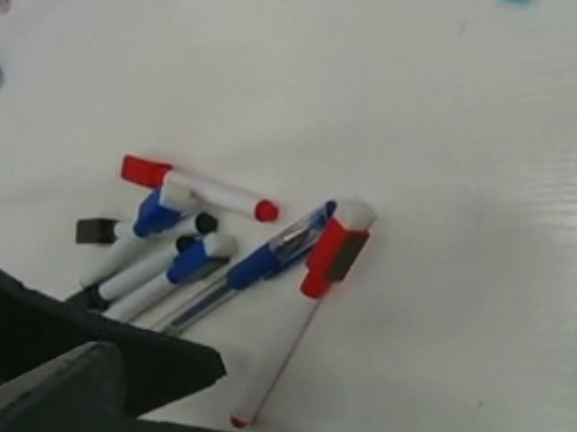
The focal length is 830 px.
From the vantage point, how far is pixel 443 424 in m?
0.277

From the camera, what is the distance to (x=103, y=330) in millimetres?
312

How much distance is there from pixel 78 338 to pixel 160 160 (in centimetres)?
12.8

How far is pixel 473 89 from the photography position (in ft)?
0.920

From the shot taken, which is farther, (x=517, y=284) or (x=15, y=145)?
(x=15, y=145)

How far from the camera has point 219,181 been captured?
37.8 centimetres

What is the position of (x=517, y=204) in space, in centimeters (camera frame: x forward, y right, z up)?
(26.4, 7.4, 0.4)

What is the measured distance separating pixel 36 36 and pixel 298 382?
0.297 m

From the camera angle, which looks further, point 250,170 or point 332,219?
point 250,170

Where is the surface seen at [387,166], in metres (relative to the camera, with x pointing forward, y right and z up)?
(0.307, 0.037, 0.018)

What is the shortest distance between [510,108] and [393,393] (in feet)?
0.358

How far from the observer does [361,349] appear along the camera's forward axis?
308 millimetres

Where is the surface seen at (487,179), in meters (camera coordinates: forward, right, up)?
(0.273, 0.067, 0.012)

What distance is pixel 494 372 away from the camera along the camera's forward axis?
26.5 cm

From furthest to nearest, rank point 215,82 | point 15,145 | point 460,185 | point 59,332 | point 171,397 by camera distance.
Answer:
1. point 15,145
2. point 215,82
3. point 171,397
4. point 59,332
5. point 460,185

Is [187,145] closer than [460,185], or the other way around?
[460,185]

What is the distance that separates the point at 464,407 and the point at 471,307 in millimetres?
34

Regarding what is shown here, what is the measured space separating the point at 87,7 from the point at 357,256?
249mm

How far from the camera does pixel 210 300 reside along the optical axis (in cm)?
36.9

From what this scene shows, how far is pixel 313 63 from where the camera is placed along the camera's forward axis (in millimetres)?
340

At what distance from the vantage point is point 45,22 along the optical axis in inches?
20.17

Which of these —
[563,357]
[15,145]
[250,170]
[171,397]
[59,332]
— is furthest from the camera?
[15,145]

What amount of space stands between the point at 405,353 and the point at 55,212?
0.262 metres
